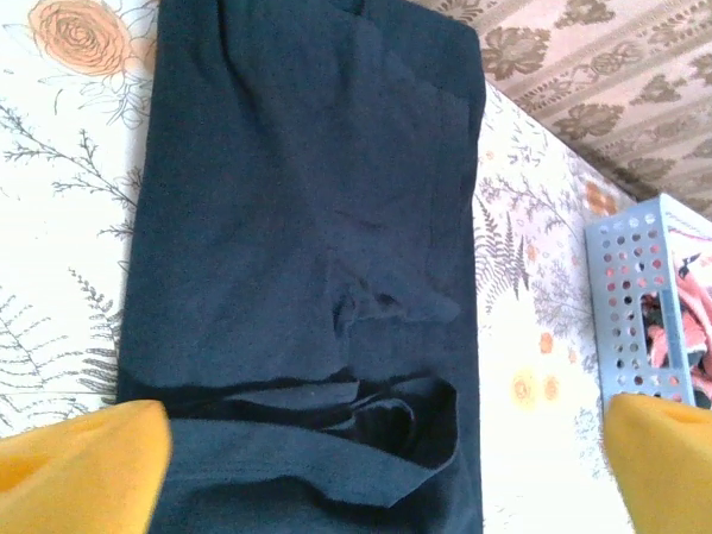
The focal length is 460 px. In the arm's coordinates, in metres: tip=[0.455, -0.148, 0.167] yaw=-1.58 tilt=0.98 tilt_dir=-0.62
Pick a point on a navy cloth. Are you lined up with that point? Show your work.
Navy cloth: pixel (301, 320)
Going straight down, the gripper lands at: (169, 405)
Error right in the image ≈ 0.060 m
Error up in the image ≈ 0.041 m
Image right, in the arm's axes = (cos(yaw), sin(yaw)) = (cos(-1.58), sin(-1.58)) = (-0.009, -1.000)
Image up, in the arm's axes = (-sin(yaw), cos(yaw)) = (1.000, -0.009)
Move = error right × image right + error up × image up = 0.060 × (-0.009, -1.000) + 0.041 × (1.000, -0.009) = (0.040, -0.060) m
Target = tip + move = (0.455, -0.148) + (0.040, -0.060) = (0.495, -0.208) m
Distance to move = √(0.040² + (-0.060)²) = 0.072 m
Lined up (within 0.02 m)? 0.072 ≥ 0.02, so no
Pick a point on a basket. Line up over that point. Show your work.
Basket: pixel (630, 259)
Going straight down, the gripper lands at: (169, 405)
Error right in the image ≈ 0.399 m
Error up in the image ≈ 0.123 m
Image right, in the arm's axes = (cos(yaw), sin(yaw)) = (cos(-1.58), sin(-1.58)) = (-0.009, -1.000)
Image up, in the arm's axes = (-sin(yaw), cos(yaw)) = (1.000, -0.009)
Move = error right × image right + error up × image up = 0.399 × (-0.009, -1.000) + 0.123 × (1.000, -0.009) = (0.119, -0.400) m
Target = tip + move = (0.455, -0.148) + (0.119, -0.400) = (0.574, -0.548) m
Distance to move = √(0.119² + (-0.400)²) = 0.417 m
Already lined up (within 0.02 m)? 0.417 ≥ 0.02, so no
